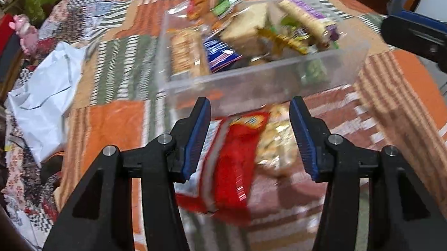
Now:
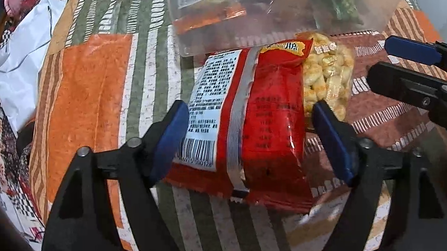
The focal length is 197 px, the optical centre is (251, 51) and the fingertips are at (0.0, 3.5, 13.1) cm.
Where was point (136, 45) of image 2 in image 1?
[149, 110]
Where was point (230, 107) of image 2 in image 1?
[208, 160]
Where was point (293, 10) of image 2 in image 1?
[263, 85]
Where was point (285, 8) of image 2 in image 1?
[256, 84]
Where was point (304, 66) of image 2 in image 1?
[261, 134]
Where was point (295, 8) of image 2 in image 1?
[265, 84]
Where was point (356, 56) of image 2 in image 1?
[320, 113]
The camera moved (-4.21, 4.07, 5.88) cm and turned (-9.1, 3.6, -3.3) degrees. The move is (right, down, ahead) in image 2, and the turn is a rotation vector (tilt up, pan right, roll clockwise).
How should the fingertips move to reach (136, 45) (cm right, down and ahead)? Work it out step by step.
In image 1: (149, 110)
Lens distortion: too large to triangulate
Depth by eye ≈ 17.5 cm
Right of the camera ≈ -11.6 cm
Down from the camera ≈ -0.6 cm
From the fingertips = (right, down, depth) - fingertips = (-11.6, -0.6, 17.5) - (0.0, 3.5, 13.1) = (-11.6, -4.1, 4.4) cm
Is that point where the fingertips would close? no
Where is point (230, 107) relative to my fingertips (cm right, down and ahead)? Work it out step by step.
In image 1: (208, 160)
Lens distortion: too large to triangulate
Depth by eye ≈ 10.0 cm
Right of the camera ≈ -1.1 cm
Down from the camera ≈ 3.0 cm
From the fingertips = (right, down, depth) - fingertips = (-1.1, 3.0, 10.0) - (0.0, 3.5, 13.1) = (-1.1, -0.5, -3.1) cm
Is that point where the fingertips would close? maybe
